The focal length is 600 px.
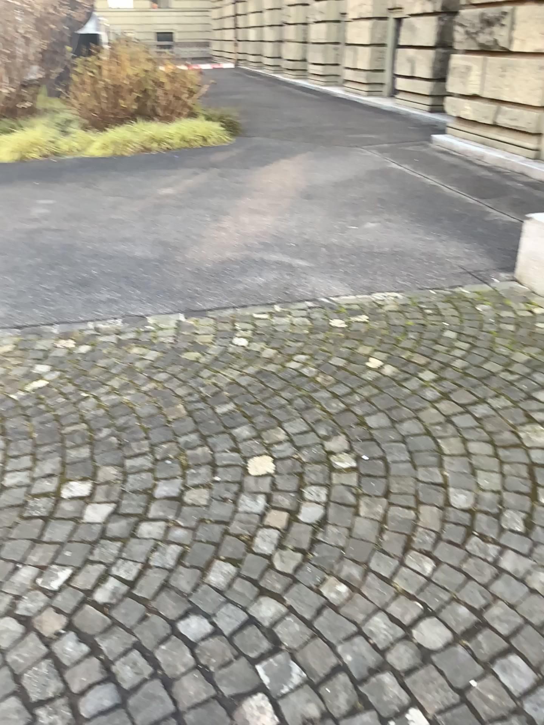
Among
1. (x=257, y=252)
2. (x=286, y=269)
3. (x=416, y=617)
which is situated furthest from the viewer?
(x=257, y=252)

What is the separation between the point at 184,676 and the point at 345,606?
18.6 inches

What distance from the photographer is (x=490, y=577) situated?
69.6 inches

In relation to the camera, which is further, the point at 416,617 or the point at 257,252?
the point at 257,252

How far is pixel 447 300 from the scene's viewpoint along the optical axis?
3.60m

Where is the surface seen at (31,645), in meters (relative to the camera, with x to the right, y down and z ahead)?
(-0.63, 0.77, 1.59)

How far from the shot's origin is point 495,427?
2.42 metres

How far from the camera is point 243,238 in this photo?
15.6 ft

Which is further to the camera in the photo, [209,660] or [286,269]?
[286,269]

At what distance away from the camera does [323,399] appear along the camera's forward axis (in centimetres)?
265

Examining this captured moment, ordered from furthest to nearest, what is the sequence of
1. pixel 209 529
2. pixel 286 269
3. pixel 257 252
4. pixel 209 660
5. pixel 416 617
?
pixel 257 252 → pixel 286 269 → pixel 209 529 → pixel 416 617 → pixel 209 660

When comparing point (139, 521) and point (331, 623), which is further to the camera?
point (139, 521)

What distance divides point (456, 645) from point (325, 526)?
1.76ft

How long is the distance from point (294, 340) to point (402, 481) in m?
1.18

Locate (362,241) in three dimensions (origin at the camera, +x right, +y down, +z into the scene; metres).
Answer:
(0.71, -0.88, 4.65)

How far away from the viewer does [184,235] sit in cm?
480

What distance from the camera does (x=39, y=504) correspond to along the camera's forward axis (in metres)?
2.07

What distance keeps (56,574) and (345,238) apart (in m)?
3.54

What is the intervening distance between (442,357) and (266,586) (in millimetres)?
1638

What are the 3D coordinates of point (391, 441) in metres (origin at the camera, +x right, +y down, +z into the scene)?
(0.47, 0.34, 2.37)

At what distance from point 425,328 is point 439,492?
135 centimetres

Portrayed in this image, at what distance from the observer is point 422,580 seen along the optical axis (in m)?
1.76

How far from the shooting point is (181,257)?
418 cm
